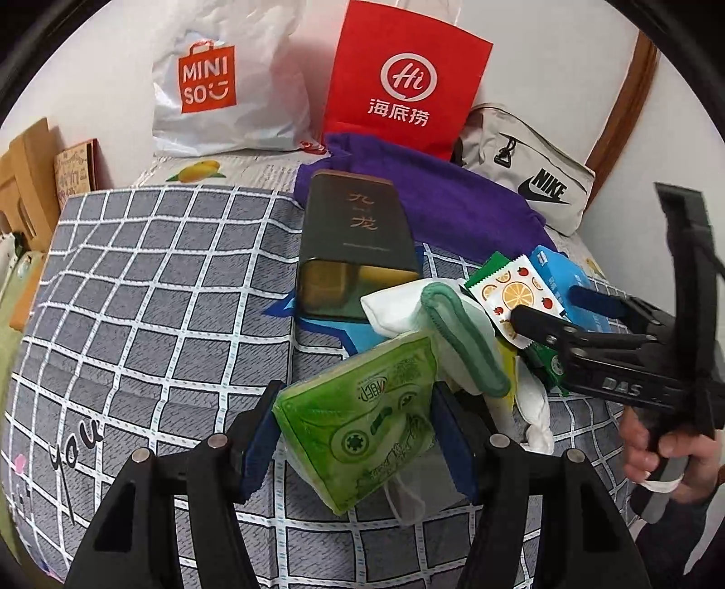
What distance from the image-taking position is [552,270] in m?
0.238

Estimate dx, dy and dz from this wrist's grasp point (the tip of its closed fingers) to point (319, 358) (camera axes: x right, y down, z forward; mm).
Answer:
(-26, -5, 56)

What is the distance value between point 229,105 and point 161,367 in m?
0.320

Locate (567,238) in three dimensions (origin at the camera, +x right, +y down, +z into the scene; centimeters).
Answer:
(46.2, -16.8, 46.8)

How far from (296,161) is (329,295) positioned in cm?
27.3

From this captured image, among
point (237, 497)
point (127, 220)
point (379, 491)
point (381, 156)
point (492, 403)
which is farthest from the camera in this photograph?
point (381, 156)

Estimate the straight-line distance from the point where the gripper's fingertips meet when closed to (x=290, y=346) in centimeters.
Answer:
6.6

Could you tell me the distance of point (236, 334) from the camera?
0.588 ft

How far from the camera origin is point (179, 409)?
137mm

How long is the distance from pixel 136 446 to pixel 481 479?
7.00 inches

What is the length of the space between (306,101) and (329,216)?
1.015 ft

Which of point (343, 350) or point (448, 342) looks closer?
point (448, 342)

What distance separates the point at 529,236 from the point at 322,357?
370mm

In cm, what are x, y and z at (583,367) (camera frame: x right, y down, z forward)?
(10.6, 2.5, 9.7)

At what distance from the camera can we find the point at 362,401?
0.098 meters

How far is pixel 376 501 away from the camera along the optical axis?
137 mm

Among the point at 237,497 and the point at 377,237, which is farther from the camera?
the point at 377,237

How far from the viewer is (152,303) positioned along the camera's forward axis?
0.175 meters

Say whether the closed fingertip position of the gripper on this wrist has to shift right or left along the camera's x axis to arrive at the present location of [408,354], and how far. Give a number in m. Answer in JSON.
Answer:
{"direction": "right", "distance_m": 0.021}

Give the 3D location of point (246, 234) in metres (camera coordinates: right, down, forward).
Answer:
(-0.099, -0.072, 0.227)

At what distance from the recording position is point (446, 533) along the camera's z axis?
0.129 m

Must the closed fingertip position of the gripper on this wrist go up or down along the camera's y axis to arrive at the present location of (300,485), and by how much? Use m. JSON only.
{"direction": "down", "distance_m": 0.056}

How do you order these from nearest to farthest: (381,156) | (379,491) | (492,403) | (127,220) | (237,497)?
(237,497)
(379,491)
(492,403)
(127,220)
(381,156)

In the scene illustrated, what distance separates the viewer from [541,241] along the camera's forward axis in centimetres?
34.0

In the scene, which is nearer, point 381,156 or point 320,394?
point 320,394

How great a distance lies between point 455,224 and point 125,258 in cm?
33.2

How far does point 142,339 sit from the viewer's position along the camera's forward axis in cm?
15.7
